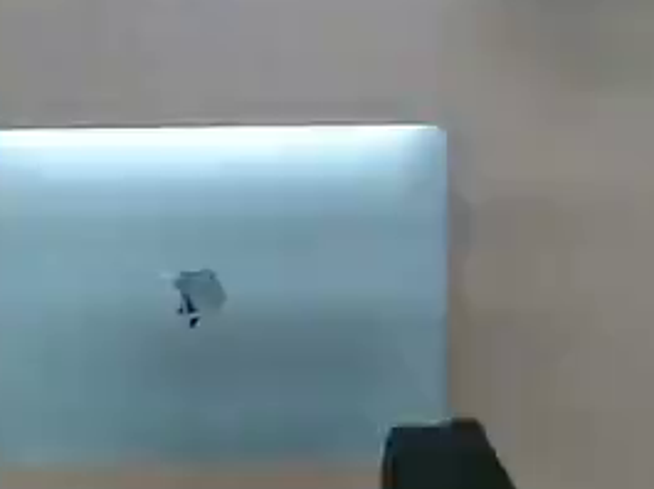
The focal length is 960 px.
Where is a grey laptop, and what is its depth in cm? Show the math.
Location: (181, 292)
Edge pixels: (196, 129), (201, 458)
Size in pixels = √((201 - 196)² + (458 - 129)²) = 329 px
True size ≈ 21.0 cm
Depth = focal length × true size / size in pixels = 960 × 21.0 / 329 = 61.3 cm
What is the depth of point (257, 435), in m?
0.604
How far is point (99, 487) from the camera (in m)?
0.617
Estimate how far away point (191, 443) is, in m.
0.605
